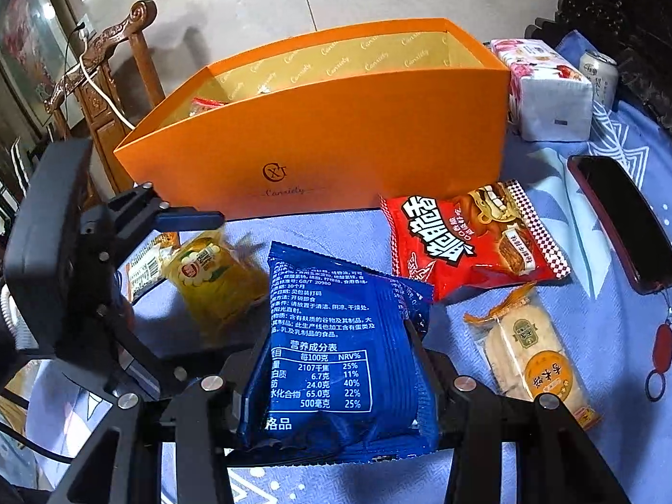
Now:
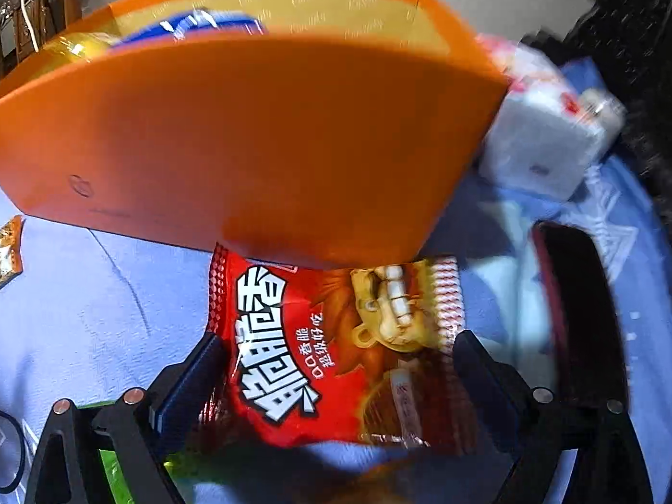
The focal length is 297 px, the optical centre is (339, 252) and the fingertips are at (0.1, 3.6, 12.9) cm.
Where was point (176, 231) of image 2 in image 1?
[342, 195]
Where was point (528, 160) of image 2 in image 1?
[550, 118]
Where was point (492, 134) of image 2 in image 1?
[522, 108]
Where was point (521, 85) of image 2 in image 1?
[530, 68]
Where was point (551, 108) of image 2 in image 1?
[551, 77]
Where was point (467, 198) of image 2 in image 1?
[518, 152]
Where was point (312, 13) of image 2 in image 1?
[378, 52]
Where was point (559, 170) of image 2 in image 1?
[573, 119]
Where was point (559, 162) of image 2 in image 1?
[570, 113]
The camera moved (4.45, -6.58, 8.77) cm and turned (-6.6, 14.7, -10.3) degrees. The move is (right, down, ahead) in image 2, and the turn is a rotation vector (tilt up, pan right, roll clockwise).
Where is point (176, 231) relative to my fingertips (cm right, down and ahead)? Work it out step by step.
In image 1: (342, 195)
Lens distortion: too large to triangulate
Estimated depth: about 13.7 cm
Right of the camera: about -8.4 cm
Down from the camera: about -1.1 cm
Offset = (right, down, depth) - fingertips = (-8.4, -1.1, 13.7) - (0.1, 3.6, 12.9) = (-8.5, -4.7, 0.8) cm
Is that point where the fingertips would close? no
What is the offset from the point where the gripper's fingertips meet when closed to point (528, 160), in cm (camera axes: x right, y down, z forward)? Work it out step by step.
In image 1: (550, 118)
Lens distortion: too large to triangulate
Estimated depth: about 17.7 cm
Right of the camera: about 13.8 cm
Down from the camera: about -6.7 cm
Offset = (right, down, depth) - fingertips = (13.8, -6.7, 17.7) - (0.1, 3.6, 12.9) = (13.7, -10.3, 4.8) cm
Is that point where the fingertips would close? no
